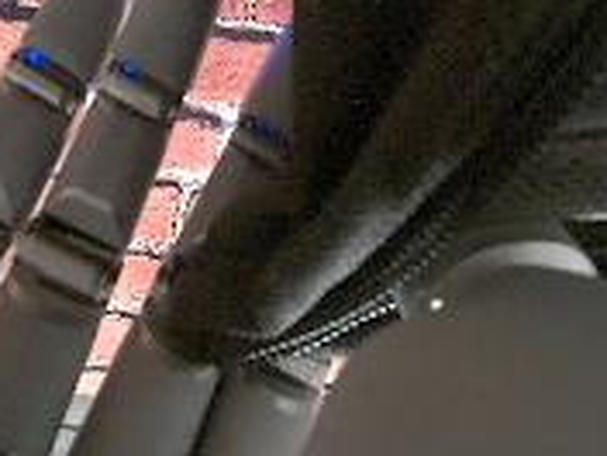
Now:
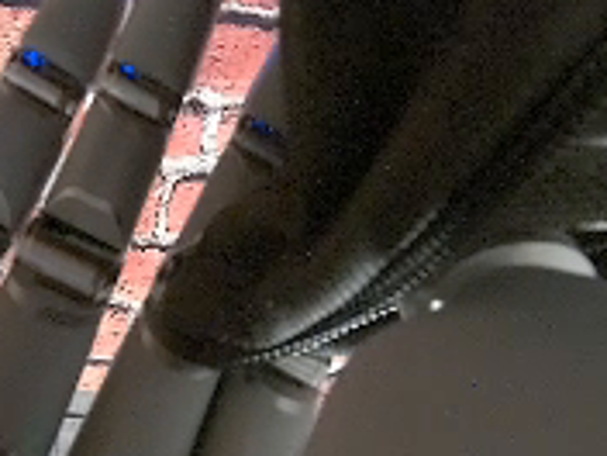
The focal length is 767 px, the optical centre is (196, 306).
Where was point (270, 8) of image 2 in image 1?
[285, 26]
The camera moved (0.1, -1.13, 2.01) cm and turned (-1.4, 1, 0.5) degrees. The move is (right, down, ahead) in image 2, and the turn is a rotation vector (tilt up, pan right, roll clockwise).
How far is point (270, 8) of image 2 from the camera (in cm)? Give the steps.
In image 1: (285, 26)
Lens distortion: small, but non-square pixels can throw off triangulation
Depth ≈ 62.8 cm
